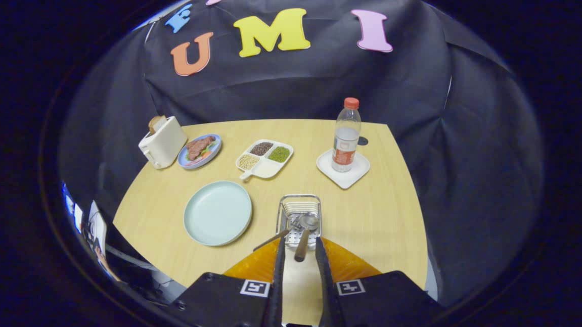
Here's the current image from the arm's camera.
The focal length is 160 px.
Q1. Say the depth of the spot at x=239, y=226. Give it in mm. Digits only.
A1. 340

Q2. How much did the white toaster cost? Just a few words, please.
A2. Can't tell from the photo.

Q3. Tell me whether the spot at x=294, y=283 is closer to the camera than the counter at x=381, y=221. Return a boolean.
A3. true

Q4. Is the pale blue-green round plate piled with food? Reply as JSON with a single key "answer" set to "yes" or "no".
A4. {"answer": "no"}

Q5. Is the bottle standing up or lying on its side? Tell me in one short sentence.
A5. The bottle is standing upright.

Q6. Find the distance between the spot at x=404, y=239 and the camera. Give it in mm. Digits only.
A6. 256

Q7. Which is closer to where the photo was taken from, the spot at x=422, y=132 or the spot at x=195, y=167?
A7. spot at x=195, y=167

